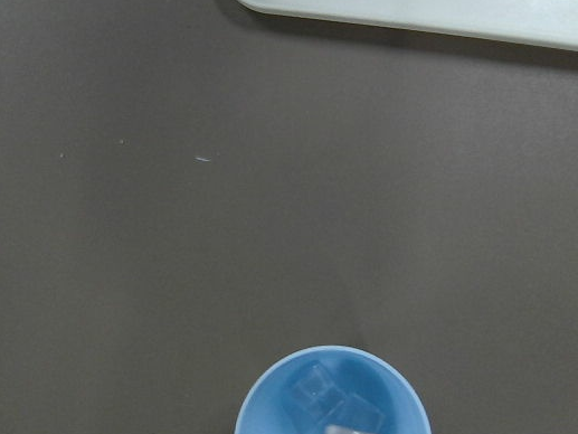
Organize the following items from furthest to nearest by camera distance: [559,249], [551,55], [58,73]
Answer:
[58,73]
[551,55]
[559,249]

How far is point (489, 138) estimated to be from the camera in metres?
0.297

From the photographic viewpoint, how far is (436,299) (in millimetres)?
283

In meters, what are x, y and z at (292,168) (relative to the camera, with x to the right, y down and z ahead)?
(0.002, -0.029, 0.305)

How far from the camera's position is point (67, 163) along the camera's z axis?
31.9 centimetres

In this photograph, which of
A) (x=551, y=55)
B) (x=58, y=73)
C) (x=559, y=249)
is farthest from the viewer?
(x=58, y=73)

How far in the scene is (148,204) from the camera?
0.309m

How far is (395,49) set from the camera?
31.2 cm

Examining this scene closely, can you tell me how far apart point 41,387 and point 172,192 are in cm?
13.3

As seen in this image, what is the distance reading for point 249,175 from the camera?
1.006 feet

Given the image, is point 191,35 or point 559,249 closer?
point 559,249

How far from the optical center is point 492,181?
0.292 meters

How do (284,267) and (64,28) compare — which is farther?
(64,28)

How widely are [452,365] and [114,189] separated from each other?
0.718 ft

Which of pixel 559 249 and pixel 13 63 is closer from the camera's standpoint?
pixel 559 249

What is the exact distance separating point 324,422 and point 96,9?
28.7 cm

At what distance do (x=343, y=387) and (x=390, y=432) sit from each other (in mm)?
35

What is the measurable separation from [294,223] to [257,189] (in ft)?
0.098

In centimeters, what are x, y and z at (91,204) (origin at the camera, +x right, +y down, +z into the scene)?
(-11.8, -0.8, 31.3)

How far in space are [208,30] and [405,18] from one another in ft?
0.396

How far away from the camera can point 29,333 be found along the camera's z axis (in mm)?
301

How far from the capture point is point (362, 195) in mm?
298

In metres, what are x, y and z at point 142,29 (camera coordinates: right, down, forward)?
(-0.092, -0.118, 0.331)
